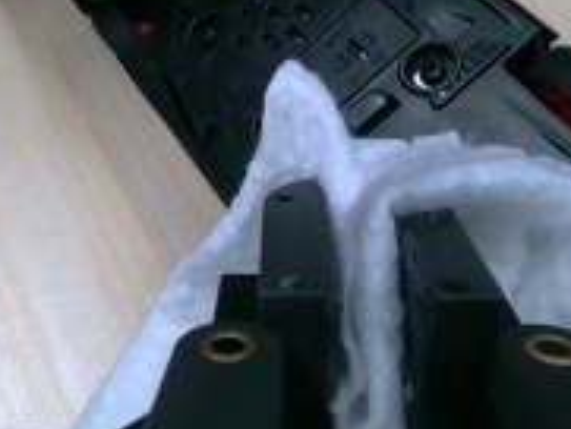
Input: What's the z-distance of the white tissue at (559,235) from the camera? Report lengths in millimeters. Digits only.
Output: 97
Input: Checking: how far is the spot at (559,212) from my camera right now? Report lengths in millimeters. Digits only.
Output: 95
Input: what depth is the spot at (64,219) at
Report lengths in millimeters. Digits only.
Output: 160
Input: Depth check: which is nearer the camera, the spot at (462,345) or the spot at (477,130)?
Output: spot at (462,345)
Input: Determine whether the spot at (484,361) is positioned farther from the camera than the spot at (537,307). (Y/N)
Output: N
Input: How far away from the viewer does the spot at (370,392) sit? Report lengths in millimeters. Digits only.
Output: 83
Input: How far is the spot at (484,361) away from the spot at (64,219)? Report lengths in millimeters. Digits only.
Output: 114
